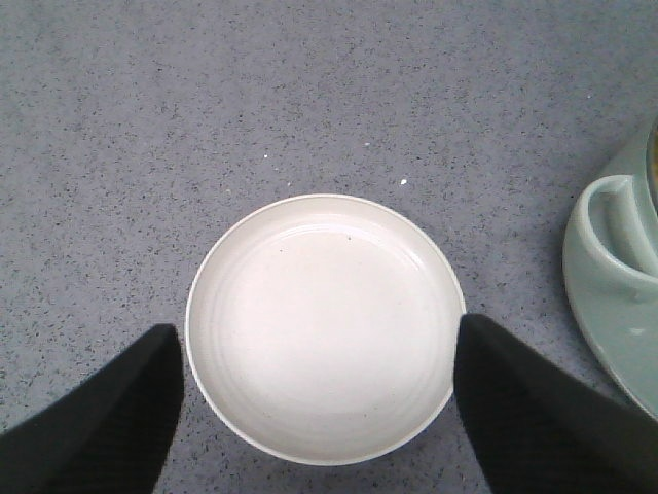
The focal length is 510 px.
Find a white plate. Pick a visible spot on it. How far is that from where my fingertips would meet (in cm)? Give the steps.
Where the fingertips would meet: pixel (315, 352), depth ≈ 12.0 cm
White plate: pixel (325, 304), depth ≈ 37.8 cm
Forward = object depth - fingertip depth = 37.8 - 12.0 = 25.8 cm
Right of the fingertips ≈ 0.8 cm
Down from the fingertips ≈ 2.9 cm
Distance = √(forward² + right² + down²) = √(25.8² + 0.8² + 2.9²) = 26.0 cm
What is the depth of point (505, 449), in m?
0.095
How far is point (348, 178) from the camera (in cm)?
44.6
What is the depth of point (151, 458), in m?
0.099
